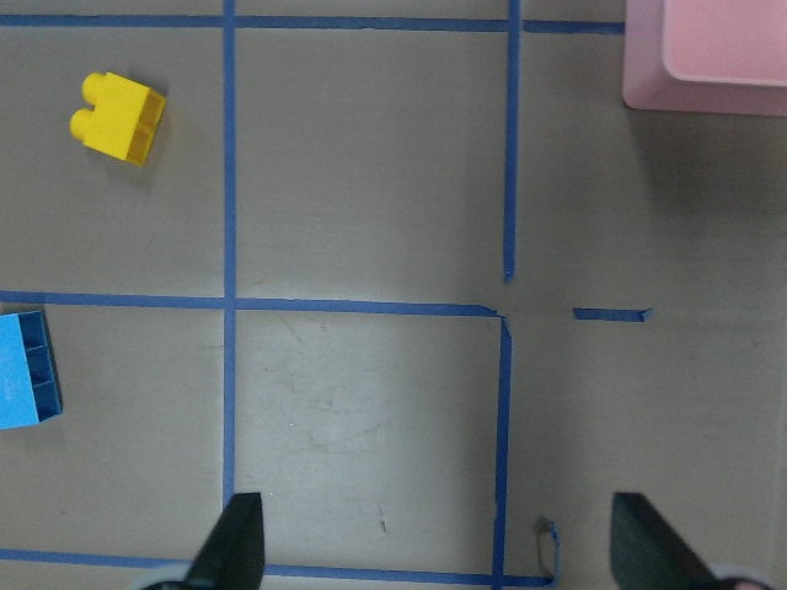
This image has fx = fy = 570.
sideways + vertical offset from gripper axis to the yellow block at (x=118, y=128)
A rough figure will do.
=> Left: 24 cm and up: 16 cm
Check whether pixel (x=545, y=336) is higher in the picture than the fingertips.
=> Yes
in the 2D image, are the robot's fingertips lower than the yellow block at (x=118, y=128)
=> Yes
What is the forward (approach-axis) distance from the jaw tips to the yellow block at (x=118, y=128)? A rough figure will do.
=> 32 cm
